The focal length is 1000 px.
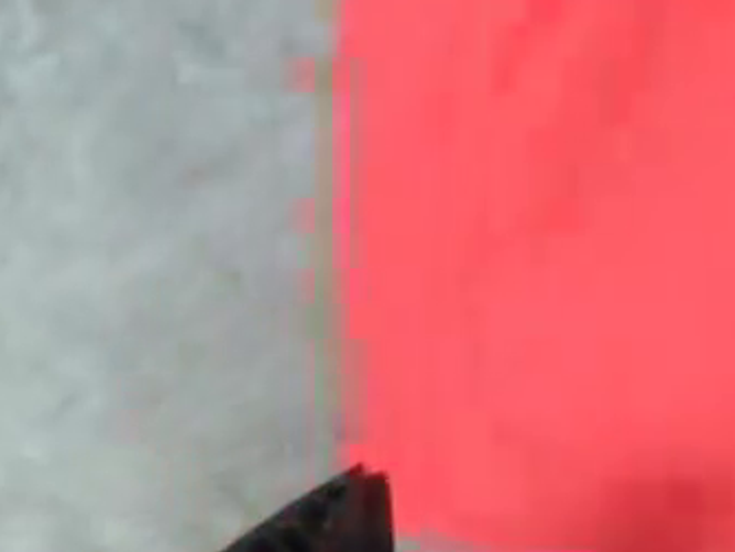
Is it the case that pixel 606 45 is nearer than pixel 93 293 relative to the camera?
Yes

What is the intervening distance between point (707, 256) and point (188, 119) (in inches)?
3.20

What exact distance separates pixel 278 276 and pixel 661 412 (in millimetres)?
68

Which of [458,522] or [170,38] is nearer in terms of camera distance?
[170,38]

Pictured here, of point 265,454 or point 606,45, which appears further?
point 265,454

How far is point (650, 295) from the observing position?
6.12 inches

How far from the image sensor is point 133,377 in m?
0.176

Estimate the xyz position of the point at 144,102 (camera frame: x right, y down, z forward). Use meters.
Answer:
(-0.033, -0.025, 0.154)

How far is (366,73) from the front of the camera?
148 mm

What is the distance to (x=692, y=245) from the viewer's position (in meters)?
0.151

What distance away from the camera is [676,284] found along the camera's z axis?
6.06 inches

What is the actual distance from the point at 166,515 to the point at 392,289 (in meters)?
0.066

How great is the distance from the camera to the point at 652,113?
0.475 ft

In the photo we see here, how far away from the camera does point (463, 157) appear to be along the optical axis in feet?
0.495

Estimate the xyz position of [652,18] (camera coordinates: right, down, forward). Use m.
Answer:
(0.039, -0.035, 0.139)

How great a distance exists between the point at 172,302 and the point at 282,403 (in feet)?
0.083

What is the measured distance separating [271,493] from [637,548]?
6.8 centimetres

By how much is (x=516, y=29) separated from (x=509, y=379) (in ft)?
0.186

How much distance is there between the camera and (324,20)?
14.6 cm

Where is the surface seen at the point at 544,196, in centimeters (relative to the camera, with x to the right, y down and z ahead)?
(2.7, -1.2, 15.2)

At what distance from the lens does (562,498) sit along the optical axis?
6.87 inches
